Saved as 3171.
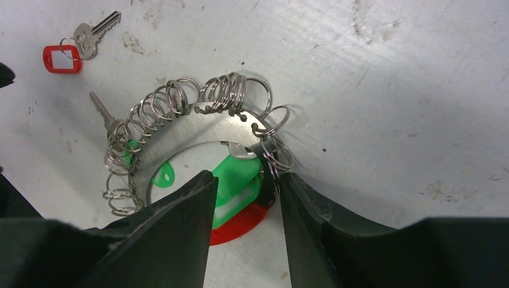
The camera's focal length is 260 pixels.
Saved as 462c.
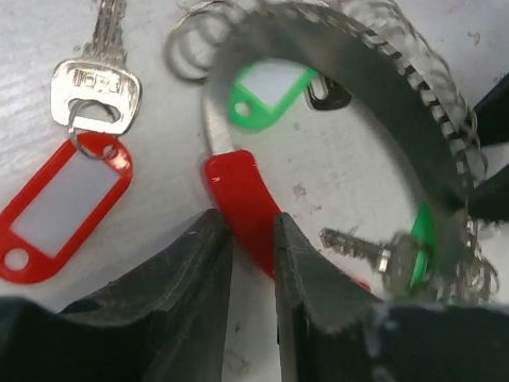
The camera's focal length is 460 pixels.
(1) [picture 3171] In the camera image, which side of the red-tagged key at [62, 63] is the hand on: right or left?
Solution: Right.
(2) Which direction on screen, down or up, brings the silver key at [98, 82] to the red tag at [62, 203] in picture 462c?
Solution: Down.
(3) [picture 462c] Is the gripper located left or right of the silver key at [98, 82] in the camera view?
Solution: Right.
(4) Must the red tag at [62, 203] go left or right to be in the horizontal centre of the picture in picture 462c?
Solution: Right.
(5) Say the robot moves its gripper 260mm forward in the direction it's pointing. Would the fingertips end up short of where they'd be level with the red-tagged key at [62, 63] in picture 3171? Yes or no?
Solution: No.
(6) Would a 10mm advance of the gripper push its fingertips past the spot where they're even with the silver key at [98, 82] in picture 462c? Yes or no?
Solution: No.
